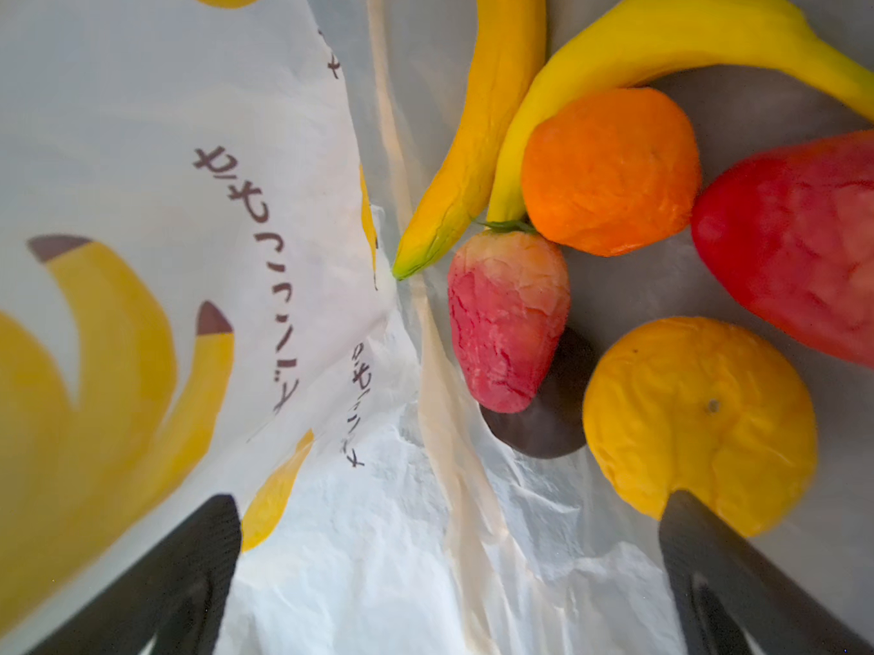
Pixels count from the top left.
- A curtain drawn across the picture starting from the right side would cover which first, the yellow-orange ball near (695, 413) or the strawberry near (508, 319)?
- the yellow-orange ball
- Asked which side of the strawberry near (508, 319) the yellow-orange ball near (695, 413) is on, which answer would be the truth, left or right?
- right
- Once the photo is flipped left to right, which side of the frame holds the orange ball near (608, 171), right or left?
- left
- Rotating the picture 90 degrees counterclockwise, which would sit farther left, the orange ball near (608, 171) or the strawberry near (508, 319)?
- the orange ball
